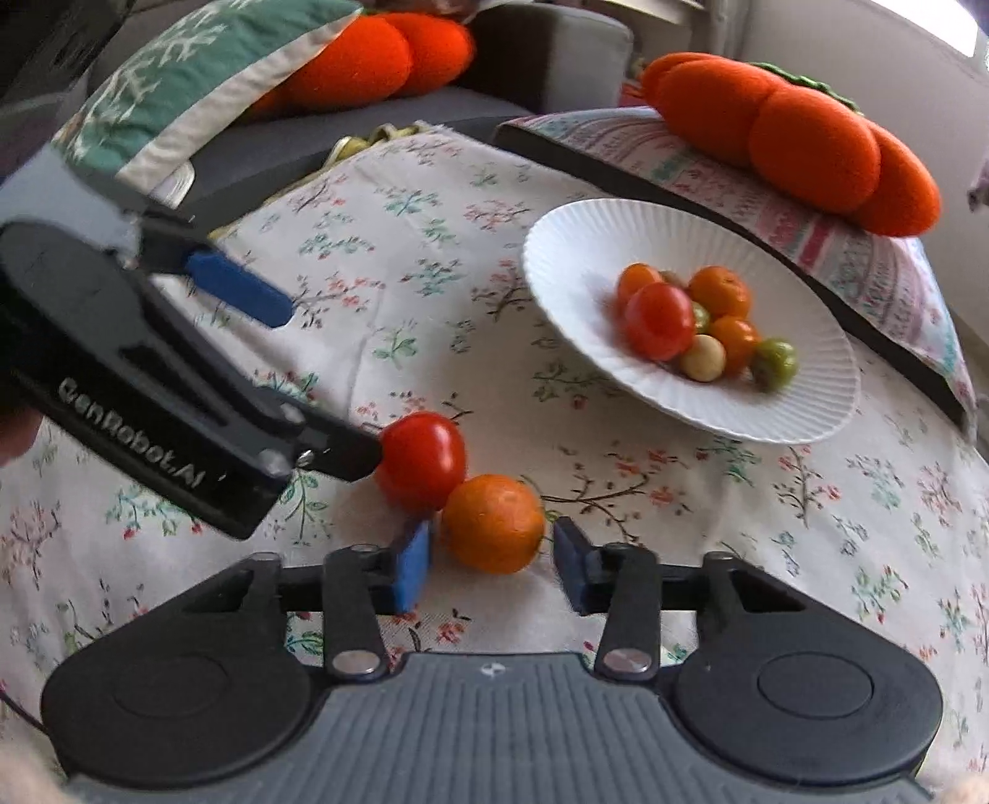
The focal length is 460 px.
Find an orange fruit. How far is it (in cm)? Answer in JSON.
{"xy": [492, 526], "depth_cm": 13.3}
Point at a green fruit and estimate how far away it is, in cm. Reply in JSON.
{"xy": [774, 364], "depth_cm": 20.8}
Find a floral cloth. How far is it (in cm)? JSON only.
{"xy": [396, 252], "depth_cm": 29.6}
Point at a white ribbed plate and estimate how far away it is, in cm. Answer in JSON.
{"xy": [575, 252], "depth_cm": 25.9}
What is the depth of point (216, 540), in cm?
15.8
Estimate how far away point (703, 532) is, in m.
0.178
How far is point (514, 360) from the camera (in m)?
0.236
